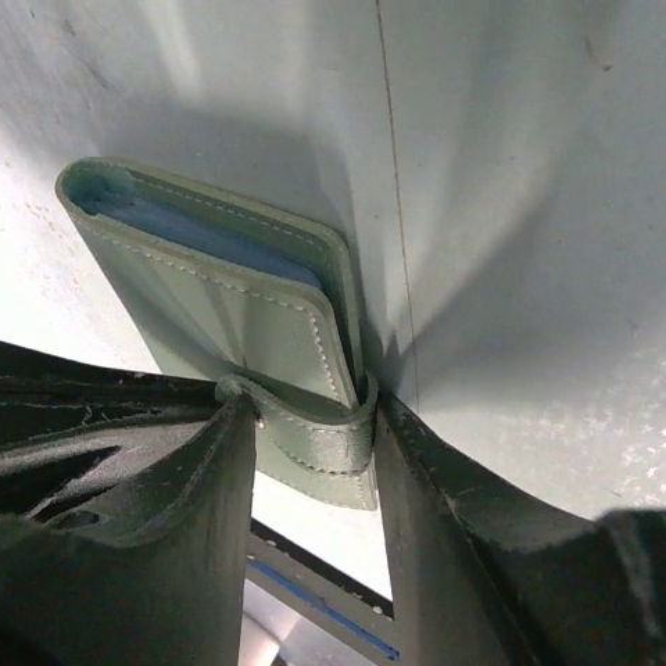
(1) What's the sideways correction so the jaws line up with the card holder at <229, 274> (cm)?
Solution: left 1.6 cm
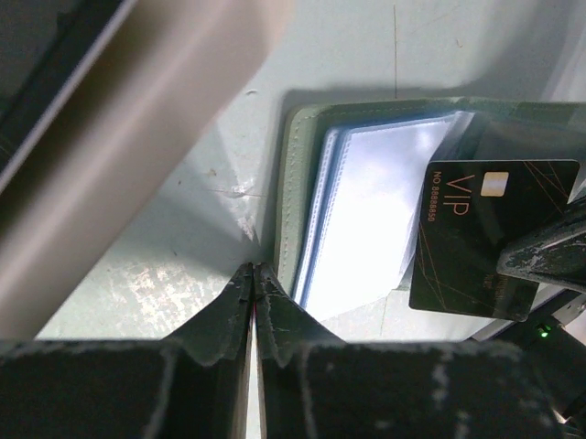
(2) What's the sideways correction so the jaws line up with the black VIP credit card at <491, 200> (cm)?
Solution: right 9.9 cm
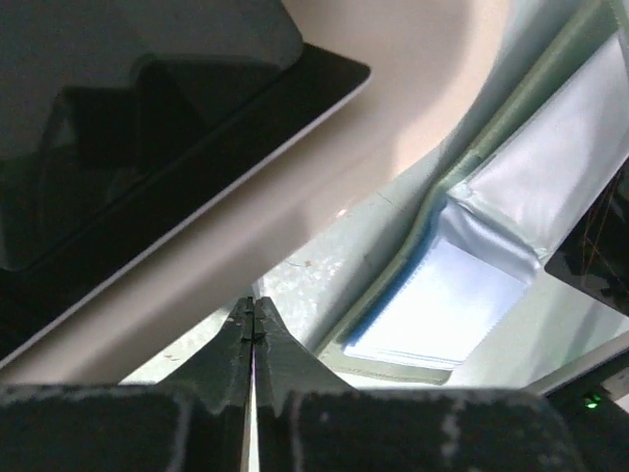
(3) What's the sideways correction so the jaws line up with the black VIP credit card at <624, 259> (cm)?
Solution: right 16.2 cm
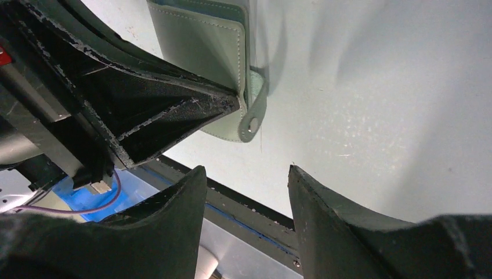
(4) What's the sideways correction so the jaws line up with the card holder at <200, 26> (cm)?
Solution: left 3.0 cm
